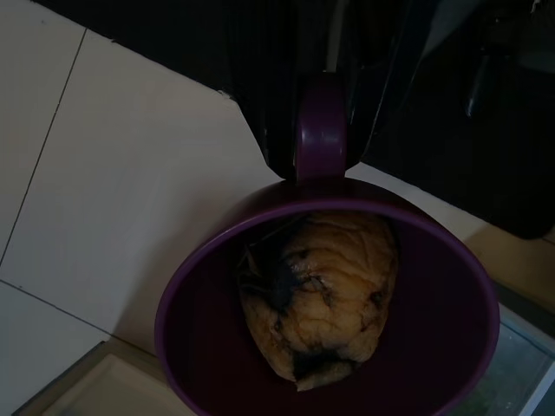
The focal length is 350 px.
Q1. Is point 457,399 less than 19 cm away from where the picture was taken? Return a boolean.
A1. true

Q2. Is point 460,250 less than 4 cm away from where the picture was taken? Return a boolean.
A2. false

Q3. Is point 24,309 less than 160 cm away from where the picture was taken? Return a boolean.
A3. true

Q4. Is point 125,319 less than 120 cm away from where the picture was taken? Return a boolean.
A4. true

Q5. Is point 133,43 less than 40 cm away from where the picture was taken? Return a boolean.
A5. false

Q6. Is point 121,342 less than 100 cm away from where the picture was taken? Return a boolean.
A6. true

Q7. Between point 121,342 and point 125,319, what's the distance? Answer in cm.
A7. about 4.4 cm

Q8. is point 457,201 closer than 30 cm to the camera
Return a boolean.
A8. false

